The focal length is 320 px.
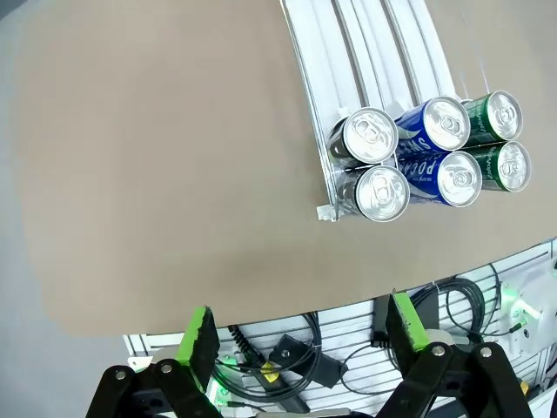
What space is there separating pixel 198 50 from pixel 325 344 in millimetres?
551

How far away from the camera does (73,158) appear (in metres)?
0.397

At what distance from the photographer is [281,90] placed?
38.5cm

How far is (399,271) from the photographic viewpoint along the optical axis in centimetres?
40.9

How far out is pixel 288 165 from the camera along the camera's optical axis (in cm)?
39.6

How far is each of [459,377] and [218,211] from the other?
1.163ft

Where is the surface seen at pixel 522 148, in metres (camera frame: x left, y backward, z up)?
(-0.255, -0.253, 0.067)

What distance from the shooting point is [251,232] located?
1.330ft

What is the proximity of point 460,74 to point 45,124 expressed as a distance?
0.641m

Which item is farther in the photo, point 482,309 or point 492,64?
point 482,309

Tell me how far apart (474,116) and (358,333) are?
1.480ft

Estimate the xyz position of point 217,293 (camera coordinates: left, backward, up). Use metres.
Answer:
(0.082, -0.415, -0.110)

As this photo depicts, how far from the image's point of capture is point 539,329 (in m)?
0.472

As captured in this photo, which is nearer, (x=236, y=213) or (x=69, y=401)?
(x=236, y=213)

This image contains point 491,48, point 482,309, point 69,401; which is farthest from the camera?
point 69,401

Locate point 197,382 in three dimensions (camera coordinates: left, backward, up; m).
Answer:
(0.030, -0.102, -0.062)

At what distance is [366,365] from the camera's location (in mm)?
577

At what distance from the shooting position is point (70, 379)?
117.8cm

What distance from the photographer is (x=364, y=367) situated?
0.578 m

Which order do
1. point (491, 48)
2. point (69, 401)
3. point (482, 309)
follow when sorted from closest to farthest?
point (491, 48) < point (482, 309) < point (69, 401)

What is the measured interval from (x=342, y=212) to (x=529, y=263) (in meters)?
0.551

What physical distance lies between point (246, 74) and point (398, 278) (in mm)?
342
